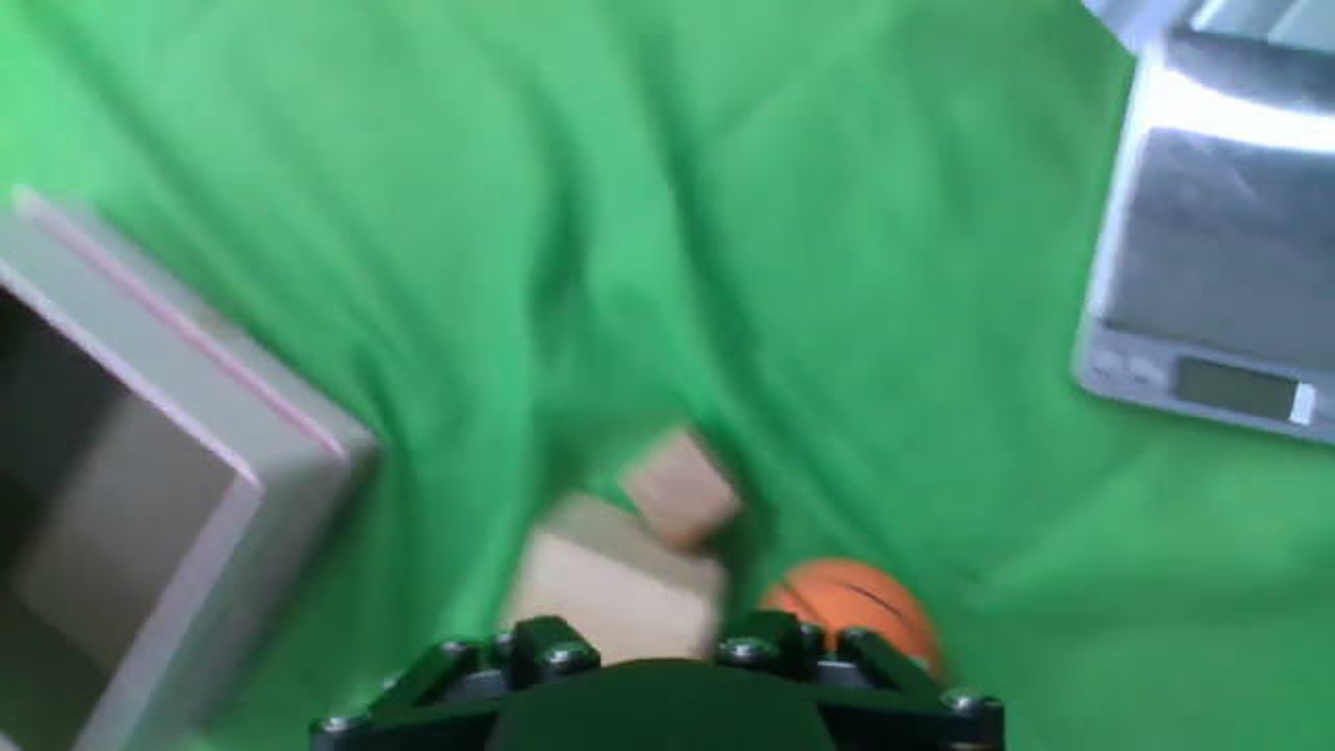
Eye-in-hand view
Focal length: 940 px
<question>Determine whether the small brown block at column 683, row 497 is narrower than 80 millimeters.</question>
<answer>Yes.</answer>
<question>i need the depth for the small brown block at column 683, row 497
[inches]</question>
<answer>I'd say 12.9 inches.</answer>
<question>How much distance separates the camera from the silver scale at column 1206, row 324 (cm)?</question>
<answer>Looks like 31.9 centimeters.</answer>
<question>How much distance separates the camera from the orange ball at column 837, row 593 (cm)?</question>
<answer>It's 30.1 centimeters away.</answer>
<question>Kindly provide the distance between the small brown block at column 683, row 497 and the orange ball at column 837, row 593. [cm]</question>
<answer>It comes to 6.1 centimeters.</answer>
